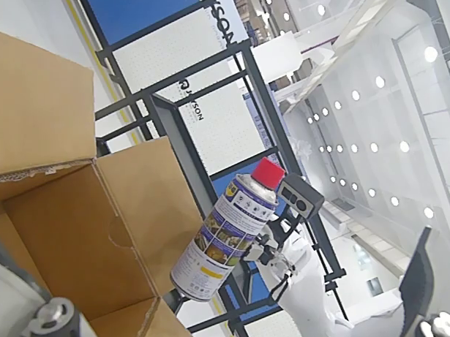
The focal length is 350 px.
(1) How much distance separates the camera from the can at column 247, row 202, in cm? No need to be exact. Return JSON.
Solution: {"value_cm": 40}
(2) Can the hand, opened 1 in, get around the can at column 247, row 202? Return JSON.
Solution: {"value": false}
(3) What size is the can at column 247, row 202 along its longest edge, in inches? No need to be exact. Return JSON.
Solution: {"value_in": 8}
